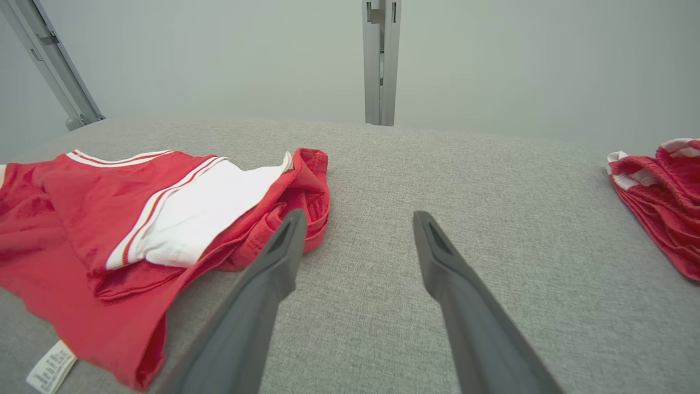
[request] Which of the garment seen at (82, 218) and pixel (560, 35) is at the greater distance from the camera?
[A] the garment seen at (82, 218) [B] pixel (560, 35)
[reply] B
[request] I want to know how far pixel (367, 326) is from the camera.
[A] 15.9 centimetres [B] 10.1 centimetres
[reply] A
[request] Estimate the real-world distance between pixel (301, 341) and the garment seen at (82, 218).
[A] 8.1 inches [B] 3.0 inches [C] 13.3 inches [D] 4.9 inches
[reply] A
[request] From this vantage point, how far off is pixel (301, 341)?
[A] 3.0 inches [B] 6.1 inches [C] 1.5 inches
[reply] B
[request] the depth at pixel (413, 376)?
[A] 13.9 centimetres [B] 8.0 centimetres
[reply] A
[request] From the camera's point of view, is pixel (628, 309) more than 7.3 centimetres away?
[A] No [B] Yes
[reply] B
